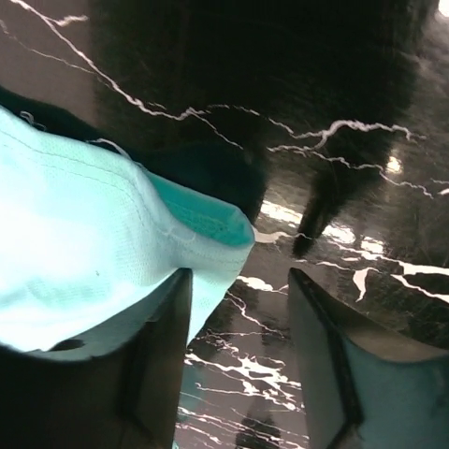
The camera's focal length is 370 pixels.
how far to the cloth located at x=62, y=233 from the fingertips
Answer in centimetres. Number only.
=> 8.6
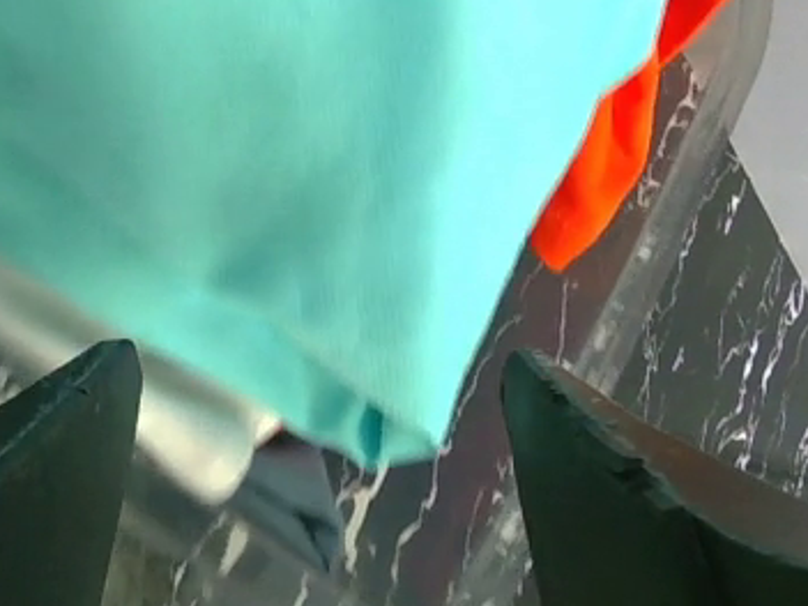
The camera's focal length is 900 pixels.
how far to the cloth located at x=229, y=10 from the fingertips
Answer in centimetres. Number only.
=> 6.7
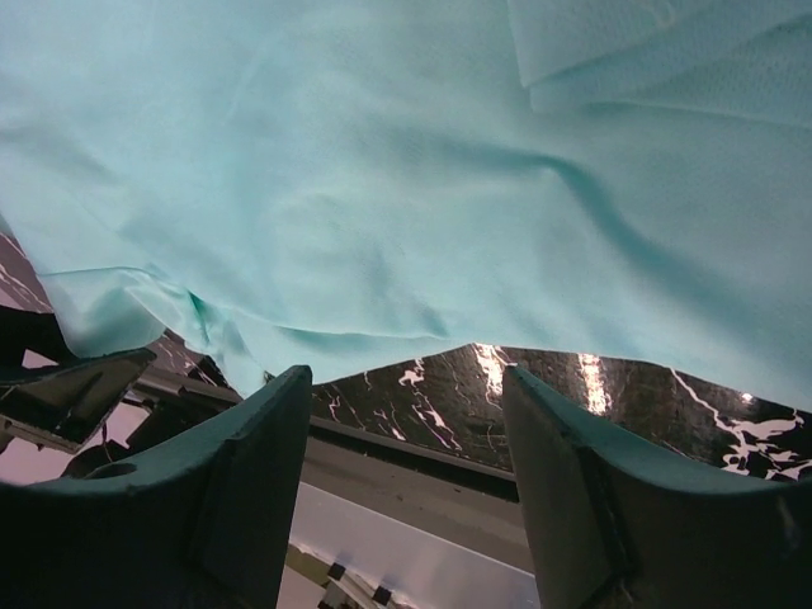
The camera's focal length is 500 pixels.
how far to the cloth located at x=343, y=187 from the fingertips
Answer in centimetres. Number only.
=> 7.3
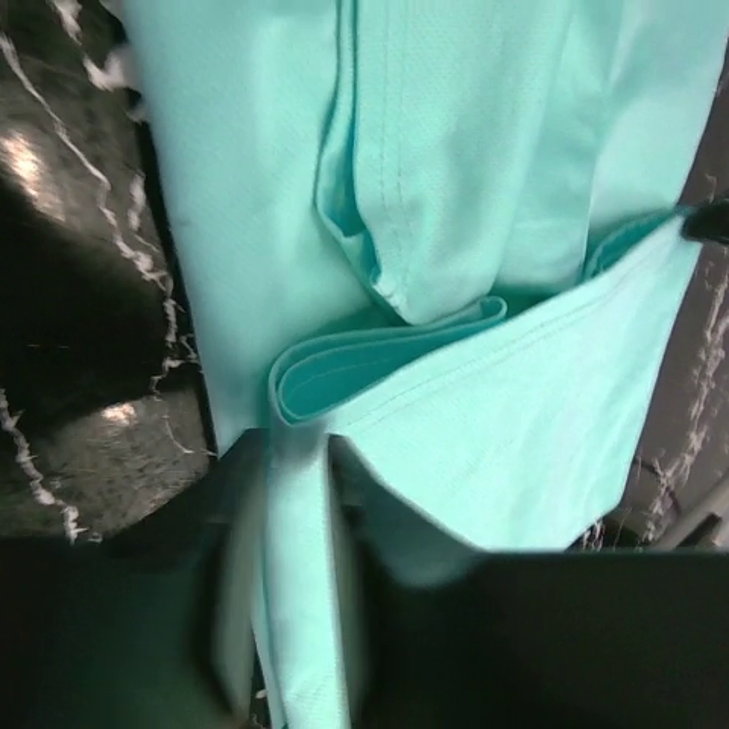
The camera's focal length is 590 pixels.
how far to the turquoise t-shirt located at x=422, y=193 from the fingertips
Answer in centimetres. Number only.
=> 7.8
